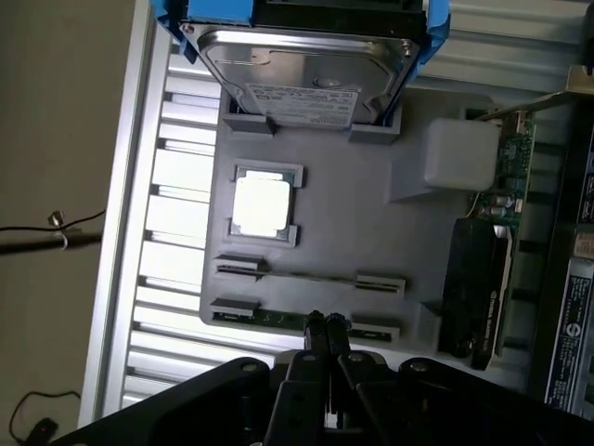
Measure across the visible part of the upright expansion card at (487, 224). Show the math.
Physical span ≈ 15.0 cm
Edges: (466, 357), (505, 117)
Span in pixels = sqrt((505 - 466)^2 + (357 - 117)^2) = 243 px
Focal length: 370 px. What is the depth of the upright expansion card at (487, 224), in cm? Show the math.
Depth = focal length * physical span / span in pixels = 370 * 15.0 / 243 = 22.8 cm
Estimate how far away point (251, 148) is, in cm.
29.6
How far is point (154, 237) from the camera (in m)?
0.314
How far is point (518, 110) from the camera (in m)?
0.206
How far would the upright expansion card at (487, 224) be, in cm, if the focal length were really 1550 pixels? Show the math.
Depth = focal length * physical span / span in pixels = 1550 * 15.0 / 243 = 95.7 cm
